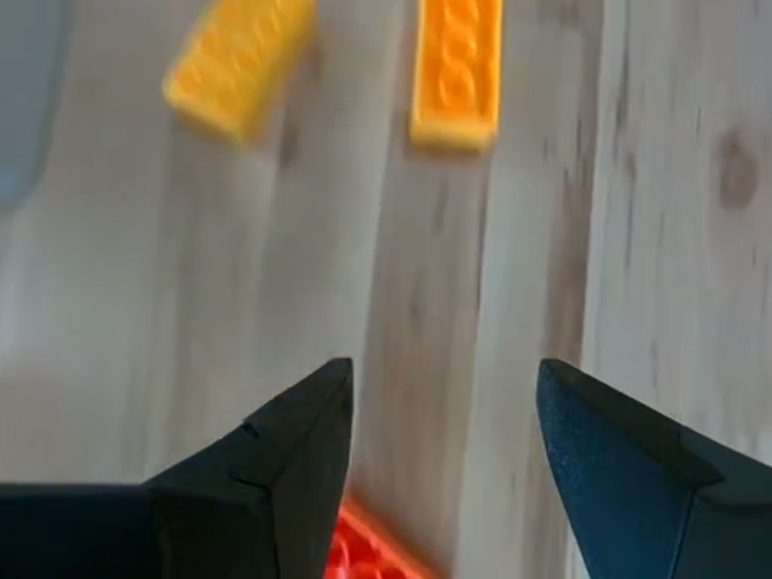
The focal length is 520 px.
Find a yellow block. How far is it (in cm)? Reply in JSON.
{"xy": [455, 112], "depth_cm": 19.6}
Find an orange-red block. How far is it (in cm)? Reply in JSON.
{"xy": [368, 557], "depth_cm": 17.8}
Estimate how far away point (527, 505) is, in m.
0.203
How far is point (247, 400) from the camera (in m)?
0.199
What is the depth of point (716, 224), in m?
0.221
